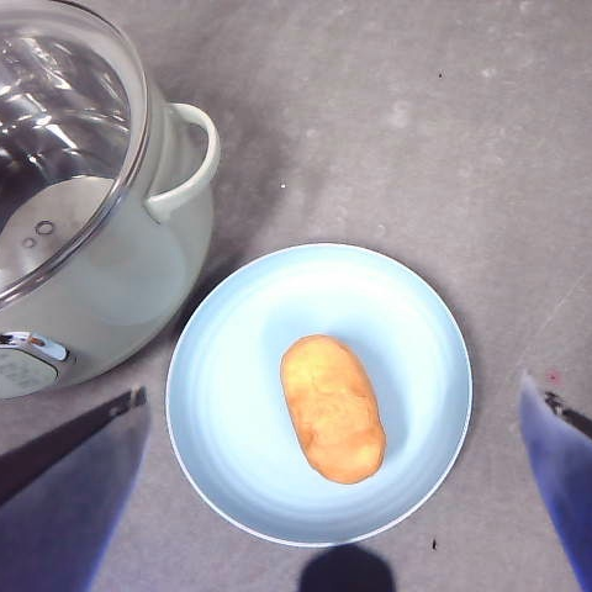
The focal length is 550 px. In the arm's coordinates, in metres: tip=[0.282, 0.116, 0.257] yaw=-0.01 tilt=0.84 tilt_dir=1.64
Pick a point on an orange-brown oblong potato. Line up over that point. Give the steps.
Orange-brown oblong potato: pixel (331, 408)
Spot straight below the gripper: (364, 509)
Offset right in the image ≈ -0.017 m
Offset up in the image ≈ 0.049 m
Image right, in the arm's axes = (cos(yaw), sin(yaw)) = (cos(-0.01), sin(-0.01)) = (1.000, -0.010)
Image up, in the arm's axes = (-sin(yaw), cos(yaw)) = (0.010, 1.000)
Move = offset right · image right + offset up · image up = -0.017 · (1.000, -0.010) + 0.049 · (0.010, 1.000) = (-0.017, 0.049) m
Target = tip + move = (0.282, 0.116) + (-0.017, 0.049) = (0.265, 0.165) m
Distance to move = √((-0.017)² + 0.049²) = 0.052 m
Lined up already (within 0.02 m)? 0.052 ≥ 0.02, so no
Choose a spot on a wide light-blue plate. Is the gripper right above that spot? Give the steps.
Wide light-blue plate: pixel (231, 432)
Spot straight below the gripper: (364, 509)
Offset right in the image ≈ -0.088 m
Offset up in the image ≈ 0.048 m
Image right, in the arm's axes = (cos(yaw), sin(yaw)) = (cos(-0.01), sin(-0.01)) = (1.000, -0.010)
Image up, in the arm's axes = (-sin(yaw), cos(yaw)) = (0.010, 1.000)
Move = offset right · image right + offset up · image up = -0.088 · (1.000, -0.010) + 0.048 · (0.010, 1.000) = (-0.088, 0.049) m
Target = tip + move = (0.282, 0.116) + (-0.088, 0.049) = (0.194, 0.165) m
Distance to move = √((-0.088)² + 0.049²) = 0.101 m
Lined up (within 0.02 m)? 0.101 ≥ 0.02, so no
